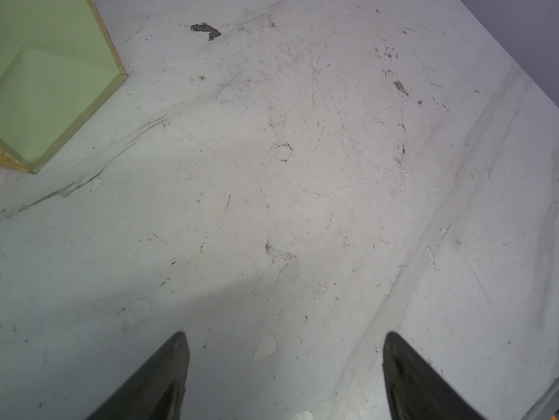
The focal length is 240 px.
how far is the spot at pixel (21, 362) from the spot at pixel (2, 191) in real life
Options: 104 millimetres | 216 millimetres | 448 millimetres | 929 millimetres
104 millimetres
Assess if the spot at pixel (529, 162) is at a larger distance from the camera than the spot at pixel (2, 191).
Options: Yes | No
Yes
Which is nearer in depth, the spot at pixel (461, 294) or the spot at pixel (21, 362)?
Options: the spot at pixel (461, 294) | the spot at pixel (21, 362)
the spot at pixel (21, 362)
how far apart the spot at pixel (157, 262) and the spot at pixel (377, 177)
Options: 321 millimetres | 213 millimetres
213 millimetres
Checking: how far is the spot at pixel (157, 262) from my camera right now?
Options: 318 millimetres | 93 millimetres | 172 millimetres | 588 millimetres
172 millimetres
